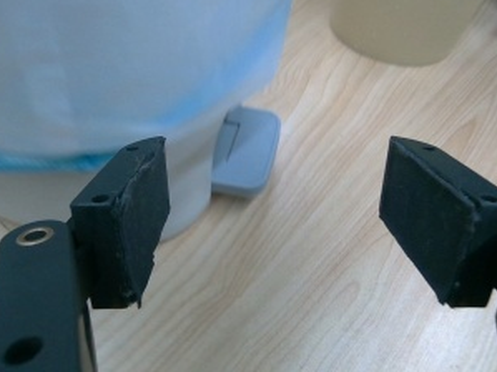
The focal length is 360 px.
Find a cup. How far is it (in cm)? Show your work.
Position in the image: (404, 14)
Edge pixels: (331, 19), (469, 19)
Size in the image = 469 − 331 = 138 px
True size ≈ 12.4 cm
Distance from the camera = focal length × true size ÷ size in the image = 360 × 12.4 ÷ 138 = 32.3 cm
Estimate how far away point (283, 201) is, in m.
0.254
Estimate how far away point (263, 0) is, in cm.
13.7
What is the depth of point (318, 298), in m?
0.215
